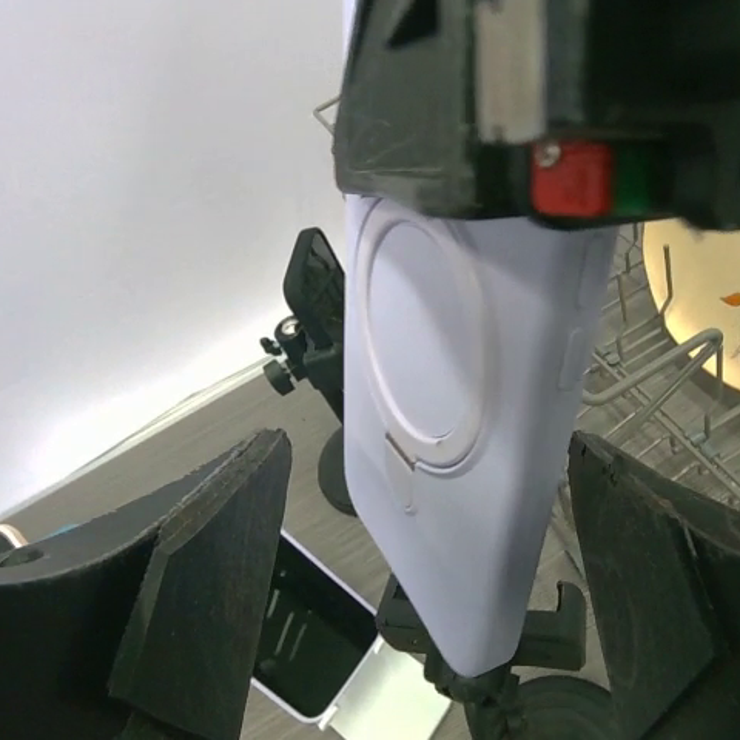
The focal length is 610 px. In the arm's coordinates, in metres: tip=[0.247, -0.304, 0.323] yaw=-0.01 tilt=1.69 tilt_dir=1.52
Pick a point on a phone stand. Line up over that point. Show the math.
Phone stand: pixel (543, 654)
Where the gripper would land: (428, 447)
Gap right in the image ≈ 0.008 m
Gap up in the image ≈ -0.012 m
Image right, in the arm's axes = (cos(yaw), sin(yaw)) = (cos(-0.01), sin(-0.01)) = (1.000, -0.010)
Image up, in the arm's axes = (-sin(yaw), cos(yaw)) = (0.010, 1.000)
Move = gap right × image right + gap up × image up = 0.008 × (1.000, -0.010) + (-0.012) × (0.010, 1.000) = (0.008, -0.012) m
Goal = tip + move = (0.247, -0.304) + (0.008, -0.012) = (0.255, -0.316) m
Distance to move = √(0.008² + (-0.012)²) = 0.014 m
Lined up already (within 0.02 m)? 0.014 < 0.02, so yes
